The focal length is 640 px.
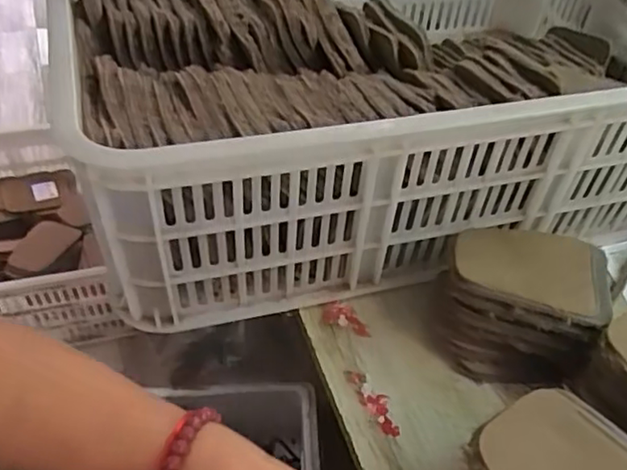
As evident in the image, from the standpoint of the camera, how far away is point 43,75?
6.496 feet

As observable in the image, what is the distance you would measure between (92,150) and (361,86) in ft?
0.801

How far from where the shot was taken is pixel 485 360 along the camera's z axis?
531 mm

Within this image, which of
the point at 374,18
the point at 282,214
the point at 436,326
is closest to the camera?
the point at 282,214

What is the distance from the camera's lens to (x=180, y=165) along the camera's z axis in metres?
0.414

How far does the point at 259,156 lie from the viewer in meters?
0.425

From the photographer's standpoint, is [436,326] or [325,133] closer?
[325,133]

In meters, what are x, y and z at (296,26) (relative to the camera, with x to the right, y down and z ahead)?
(-0.013, -0.185, 0.583)

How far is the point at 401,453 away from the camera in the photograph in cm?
49.0

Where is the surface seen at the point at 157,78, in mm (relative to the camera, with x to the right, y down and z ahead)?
(-121, -121, 516)

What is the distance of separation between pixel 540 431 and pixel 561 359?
126 mm

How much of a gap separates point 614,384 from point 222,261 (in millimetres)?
316

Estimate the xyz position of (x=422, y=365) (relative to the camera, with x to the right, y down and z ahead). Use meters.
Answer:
(0.095, 0.114, 0.540)

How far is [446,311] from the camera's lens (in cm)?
52.1

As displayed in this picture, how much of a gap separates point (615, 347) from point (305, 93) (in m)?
0.313

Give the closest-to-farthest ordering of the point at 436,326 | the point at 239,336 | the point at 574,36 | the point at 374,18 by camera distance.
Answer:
the point at 436,326
the point at 374,18
the point at 574,36
the point at 239,336

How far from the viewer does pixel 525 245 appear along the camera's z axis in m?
0.527

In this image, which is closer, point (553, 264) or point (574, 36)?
point (553, 264)

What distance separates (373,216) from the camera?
51.7 centimetres

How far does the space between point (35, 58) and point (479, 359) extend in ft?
6.439

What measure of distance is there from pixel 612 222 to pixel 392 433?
33.8 centimetres

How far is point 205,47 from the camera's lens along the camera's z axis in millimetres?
568
